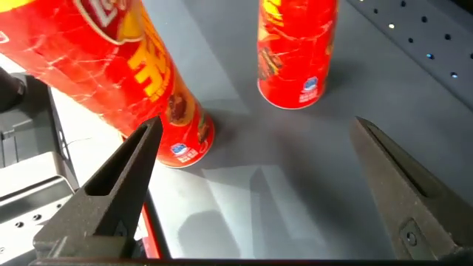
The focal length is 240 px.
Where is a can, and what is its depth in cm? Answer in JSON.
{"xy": [296, 24], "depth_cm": 14.4}
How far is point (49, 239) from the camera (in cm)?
6.3
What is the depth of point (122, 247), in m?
0.062
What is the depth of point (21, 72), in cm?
46.9
